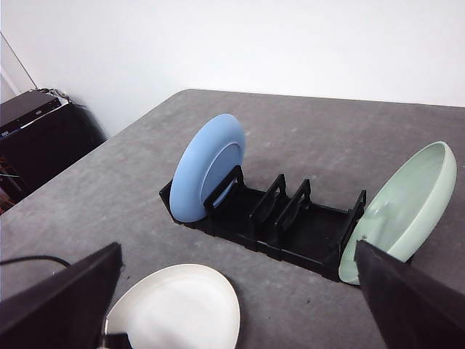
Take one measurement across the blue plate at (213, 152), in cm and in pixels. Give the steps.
Real size ≈ 18.7 cm
Opposite edges: (173, 215), (238, 120)
Apparent size = √((238 - 173)² + (215 - 120)²) = 115 px
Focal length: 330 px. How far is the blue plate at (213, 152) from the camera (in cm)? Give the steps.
Depth = focal length × real size / apparent size = 330 × 18.7 / 115 = 53.7 cm
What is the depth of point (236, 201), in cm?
62.2
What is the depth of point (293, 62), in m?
0.845
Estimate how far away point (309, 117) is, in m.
0.801
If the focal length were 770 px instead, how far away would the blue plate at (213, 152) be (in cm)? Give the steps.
Depth = focal length × real size / apparent size = 770 × 18.7 / 115 = 125.2 cm
